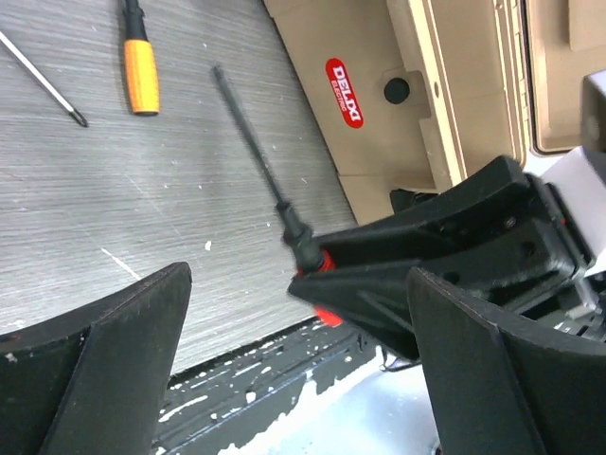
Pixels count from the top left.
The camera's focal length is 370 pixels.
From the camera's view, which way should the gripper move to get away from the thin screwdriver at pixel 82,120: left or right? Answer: right
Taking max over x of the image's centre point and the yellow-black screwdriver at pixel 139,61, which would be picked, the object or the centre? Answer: the centre
